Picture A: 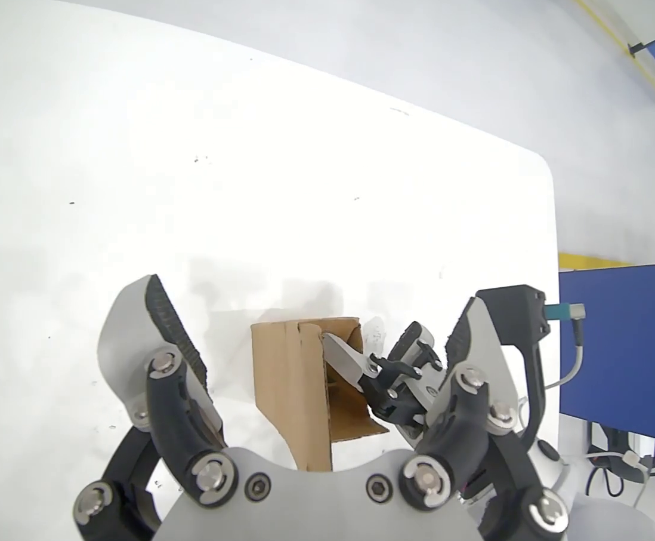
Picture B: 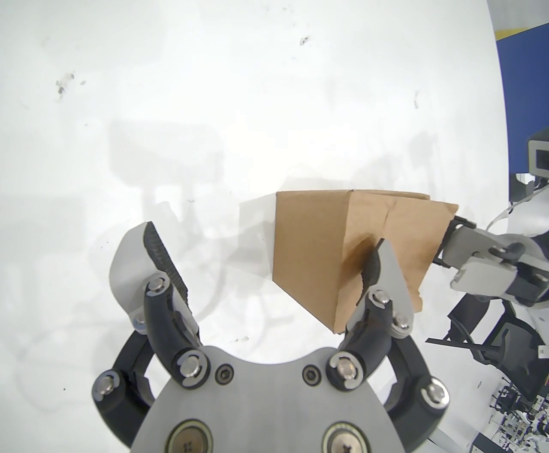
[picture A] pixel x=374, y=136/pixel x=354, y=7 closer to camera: Pixel x=374, y=136
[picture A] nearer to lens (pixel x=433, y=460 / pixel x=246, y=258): Pixel x=433, y=460
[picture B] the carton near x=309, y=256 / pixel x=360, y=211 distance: 1.7 inches
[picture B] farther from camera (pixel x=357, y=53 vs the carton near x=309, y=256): Pixel x=357, y=53
